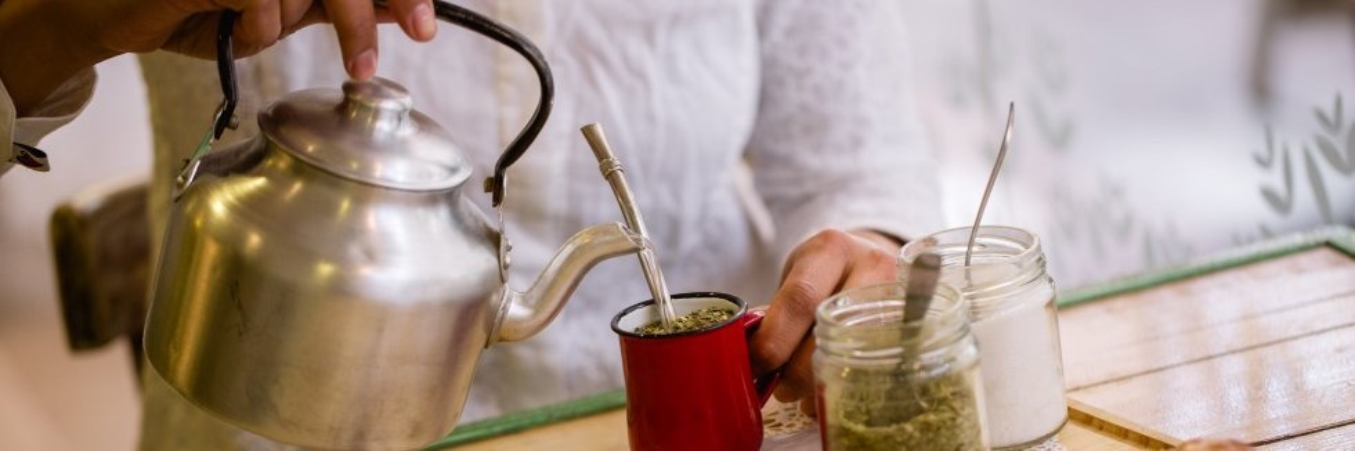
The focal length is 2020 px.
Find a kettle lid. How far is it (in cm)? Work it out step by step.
Pixel: (367, 136)
Edges: (262, 111), (469, 163)
Apparent size = sqrt((469 - 262)^2 + (163 - 111)^2) = 213 px
True size ≈ 11.1 cm
Depth = focal length * true size / apparent size = 2020 * 11.1 / 213 = 105.3 cm
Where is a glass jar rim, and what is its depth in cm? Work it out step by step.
Pixel: (885, 321)
Edges: (815, 327), (967, 317)
Apparent size = sqrt((967 - 815)^2 + (327 - 317)^2) = 152 px
True size ≈ 8.0 cm
Depth = focal length * true size / apparent size = 2020 * 8.0 / 152 = 106.3 cm
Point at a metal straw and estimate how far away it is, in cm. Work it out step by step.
Pixel: (631, 217)
Edges: (592, 123), (672, 321)
Apparent size = sqrt((672 - 592)^2 + (321 - 123)^2) = 214 px
True size ≈ 12.1 cm
Depth = focal length * true size / apparent size = 2020 * 12.1 / 214 = 114.2 cm
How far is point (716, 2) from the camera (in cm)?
164.1
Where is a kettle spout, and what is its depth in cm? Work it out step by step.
Pixel: (560, 281)
Edges: (488, 343), (625, 226)
Apparent size = sqrt((625 - 488)^2 + (343 - 226)^2) = 180 px
True size ≈ 10.0 cm
Depth = focal length * true size / apparent size = 2020 * 10.0 / 180 = 112.2 cm
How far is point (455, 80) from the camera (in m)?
1.56
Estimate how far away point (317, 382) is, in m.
1.04
